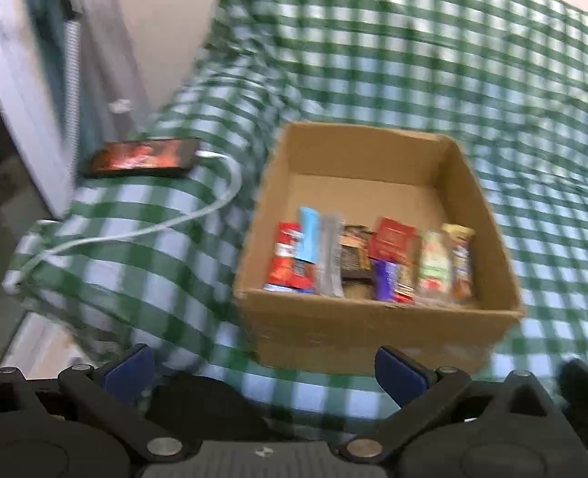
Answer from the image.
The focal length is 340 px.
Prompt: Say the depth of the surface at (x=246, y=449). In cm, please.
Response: About 5.5 centimeters.

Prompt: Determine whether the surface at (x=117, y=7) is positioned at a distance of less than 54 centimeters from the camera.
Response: Nope

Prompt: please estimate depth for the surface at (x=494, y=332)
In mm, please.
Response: Maybe 279 millimeters.

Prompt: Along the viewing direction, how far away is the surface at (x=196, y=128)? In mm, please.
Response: 471 millimeters from the camera.

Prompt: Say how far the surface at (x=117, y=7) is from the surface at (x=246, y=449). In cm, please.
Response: Approximately 112.9 centimeters.

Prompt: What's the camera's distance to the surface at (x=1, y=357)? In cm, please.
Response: The camera is 71.4 centimeters from the surface at (x=1, y=357).

